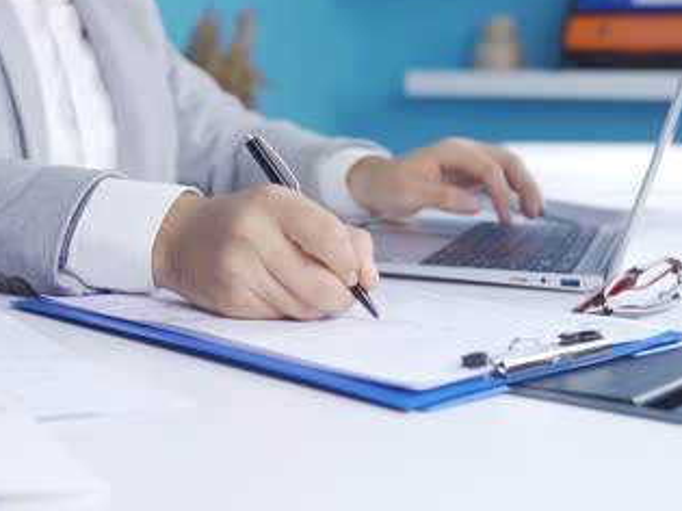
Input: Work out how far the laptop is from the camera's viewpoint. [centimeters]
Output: 119.5 cm
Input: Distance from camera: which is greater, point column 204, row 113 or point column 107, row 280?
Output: Point column 204, row 113
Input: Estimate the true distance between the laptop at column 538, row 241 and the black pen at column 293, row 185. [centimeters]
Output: 29.0 cm
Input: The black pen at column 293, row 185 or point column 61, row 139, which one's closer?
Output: The black pen at column 293, row 185
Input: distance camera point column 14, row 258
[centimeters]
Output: 95.3 cm
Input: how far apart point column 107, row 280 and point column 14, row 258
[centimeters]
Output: 4.8 cm
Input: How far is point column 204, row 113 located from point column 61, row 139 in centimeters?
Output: 20.0 cm
